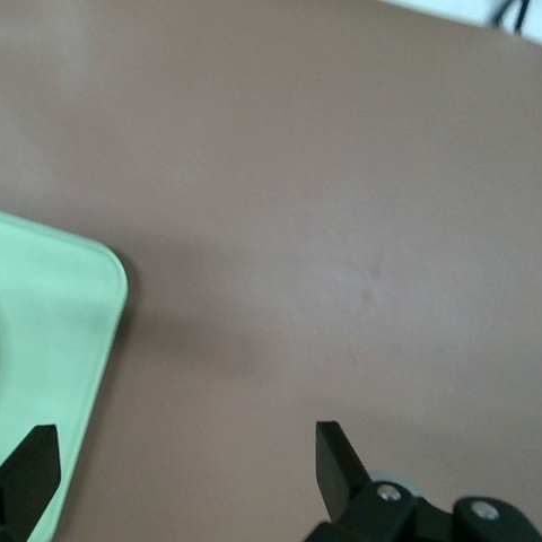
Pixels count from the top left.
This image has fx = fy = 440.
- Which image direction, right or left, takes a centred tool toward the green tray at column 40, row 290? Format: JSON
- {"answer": "left"}
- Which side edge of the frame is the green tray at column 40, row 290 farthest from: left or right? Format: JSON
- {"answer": "right"}
